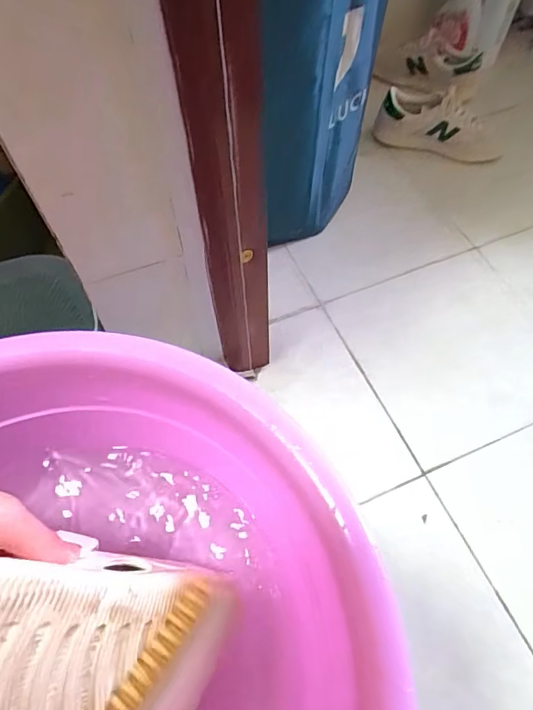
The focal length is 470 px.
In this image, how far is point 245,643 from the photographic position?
389mm

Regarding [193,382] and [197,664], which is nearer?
[197,664]

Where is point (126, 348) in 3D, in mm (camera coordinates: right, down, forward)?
(-98, -5, 330)

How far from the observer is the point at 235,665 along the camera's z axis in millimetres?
393

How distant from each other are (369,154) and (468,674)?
899 millimetres

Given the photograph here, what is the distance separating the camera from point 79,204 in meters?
0.381

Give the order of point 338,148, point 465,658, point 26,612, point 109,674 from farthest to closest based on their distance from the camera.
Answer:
point 338,148 → point 465,658 → point 109,674 → point 26,612

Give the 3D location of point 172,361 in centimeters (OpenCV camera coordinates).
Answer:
(-6.5, 0.4, 32.5)

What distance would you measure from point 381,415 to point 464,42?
95.0 cm

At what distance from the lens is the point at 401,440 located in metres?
0.664

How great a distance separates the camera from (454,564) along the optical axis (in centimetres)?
56.5

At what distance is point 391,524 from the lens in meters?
0.599

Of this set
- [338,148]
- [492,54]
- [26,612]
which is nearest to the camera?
[26,612]

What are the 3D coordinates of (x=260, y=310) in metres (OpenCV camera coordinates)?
(-0.009, -0.069, 0.730)

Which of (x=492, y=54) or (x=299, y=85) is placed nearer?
(x=299, y=85)

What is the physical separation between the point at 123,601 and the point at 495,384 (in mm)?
624

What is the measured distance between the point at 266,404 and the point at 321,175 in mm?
546

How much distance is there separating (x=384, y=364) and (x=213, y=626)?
0.511 metres

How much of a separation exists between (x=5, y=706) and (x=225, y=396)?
0.186 metres

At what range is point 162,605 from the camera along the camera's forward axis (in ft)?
0.935

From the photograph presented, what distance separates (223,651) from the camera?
0.399 meters

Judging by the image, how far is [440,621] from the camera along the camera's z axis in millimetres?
540

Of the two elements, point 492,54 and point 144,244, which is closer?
point 144,244
